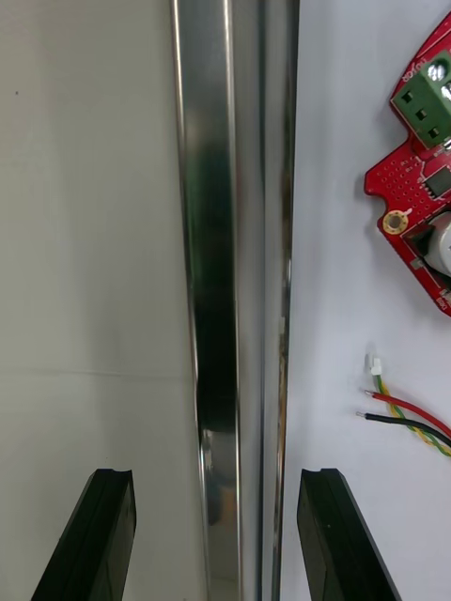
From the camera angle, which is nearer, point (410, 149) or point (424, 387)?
point (410, 149)

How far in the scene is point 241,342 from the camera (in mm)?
87

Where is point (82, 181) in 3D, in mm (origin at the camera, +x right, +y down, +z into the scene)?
(-41, -36, 112)

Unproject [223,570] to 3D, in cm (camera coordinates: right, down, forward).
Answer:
(0.2, 8.3, 11.2)

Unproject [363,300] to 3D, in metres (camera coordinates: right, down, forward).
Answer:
(0.043, 0.000, 0.109)

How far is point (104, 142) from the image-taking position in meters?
0.107

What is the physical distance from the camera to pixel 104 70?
0.101 m

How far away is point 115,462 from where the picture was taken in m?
0.149

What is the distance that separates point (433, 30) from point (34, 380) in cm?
16.2

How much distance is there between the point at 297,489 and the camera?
13.7 centimetres

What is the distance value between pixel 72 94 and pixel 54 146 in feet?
0.052

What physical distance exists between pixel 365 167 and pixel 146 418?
11.1 cm

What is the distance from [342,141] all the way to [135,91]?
0.057 meters

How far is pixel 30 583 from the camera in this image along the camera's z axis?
18.5 cm

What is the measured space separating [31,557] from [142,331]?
5.57 inches

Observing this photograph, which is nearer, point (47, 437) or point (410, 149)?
point (410, 149)

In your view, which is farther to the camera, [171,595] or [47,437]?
[171,595]

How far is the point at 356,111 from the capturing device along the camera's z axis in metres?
0.093

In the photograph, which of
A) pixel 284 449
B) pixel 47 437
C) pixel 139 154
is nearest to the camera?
pixel 139 154

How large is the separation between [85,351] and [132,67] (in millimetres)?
91

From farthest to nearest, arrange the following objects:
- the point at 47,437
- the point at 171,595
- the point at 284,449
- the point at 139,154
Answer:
the point at 171,595 → the point at 47,437 → the point at 284,449 → the point at 139,154

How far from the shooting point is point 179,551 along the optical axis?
0.530 ft

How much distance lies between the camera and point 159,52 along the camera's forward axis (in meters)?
0.097
